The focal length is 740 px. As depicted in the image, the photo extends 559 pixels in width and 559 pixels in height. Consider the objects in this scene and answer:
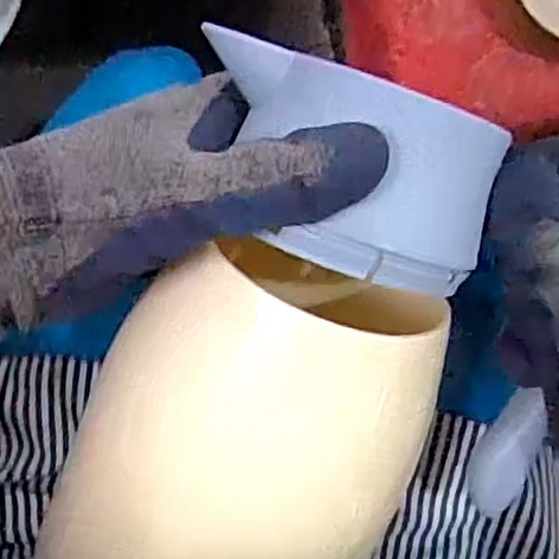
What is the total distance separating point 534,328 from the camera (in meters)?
0.274

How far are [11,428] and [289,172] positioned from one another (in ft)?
0.728

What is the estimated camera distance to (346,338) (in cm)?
25.3

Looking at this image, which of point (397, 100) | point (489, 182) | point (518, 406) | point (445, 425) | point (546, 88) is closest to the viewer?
point (397, 100)

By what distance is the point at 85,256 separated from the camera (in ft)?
0.717

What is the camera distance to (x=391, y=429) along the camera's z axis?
0.920ft

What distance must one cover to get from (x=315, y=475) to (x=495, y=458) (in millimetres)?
85

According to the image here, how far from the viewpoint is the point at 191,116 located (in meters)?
0.245

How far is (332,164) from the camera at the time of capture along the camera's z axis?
0.688 ft

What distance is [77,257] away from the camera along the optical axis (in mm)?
219

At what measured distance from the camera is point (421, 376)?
0.906 ft

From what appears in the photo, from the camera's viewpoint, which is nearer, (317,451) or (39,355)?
(317,451)

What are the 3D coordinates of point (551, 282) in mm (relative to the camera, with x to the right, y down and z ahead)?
(94, 2, 263)

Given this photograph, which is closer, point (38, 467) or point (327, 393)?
point (327, 393)

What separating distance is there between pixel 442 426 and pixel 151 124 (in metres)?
0.199

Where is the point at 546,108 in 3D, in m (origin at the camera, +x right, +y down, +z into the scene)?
(0.159, -0.100, 0.465)

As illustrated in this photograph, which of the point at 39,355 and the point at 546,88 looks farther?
the point at 546,88

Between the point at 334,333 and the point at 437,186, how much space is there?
5.7 centimetres

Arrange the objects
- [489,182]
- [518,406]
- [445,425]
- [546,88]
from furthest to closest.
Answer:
[546,88] > [445,425] > [518,406] > [489,182]

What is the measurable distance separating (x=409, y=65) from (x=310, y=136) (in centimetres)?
26.0

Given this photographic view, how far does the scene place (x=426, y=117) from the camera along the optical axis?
0.762 ft

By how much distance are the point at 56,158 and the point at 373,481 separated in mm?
167

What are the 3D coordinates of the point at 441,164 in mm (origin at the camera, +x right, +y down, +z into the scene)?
(50, -35, 240)
